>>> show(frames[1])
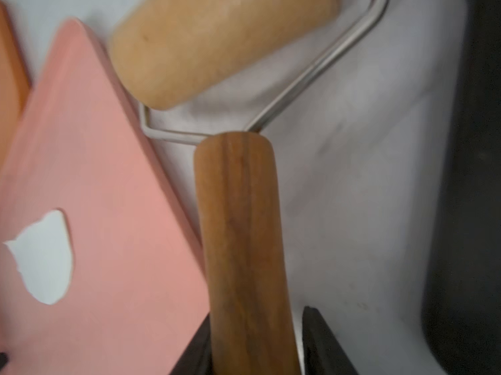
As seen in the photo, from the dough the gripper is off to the right.
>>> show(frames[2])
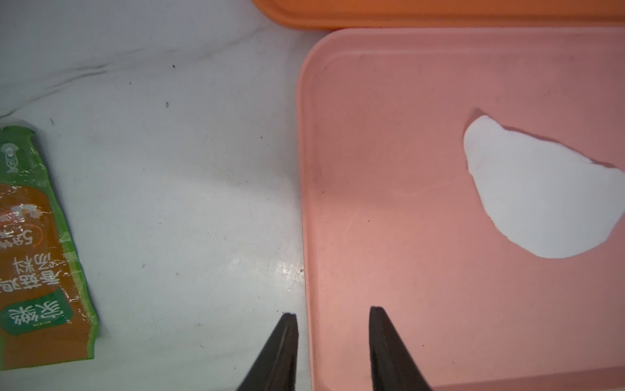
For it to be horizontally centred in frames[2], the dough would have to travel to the left.
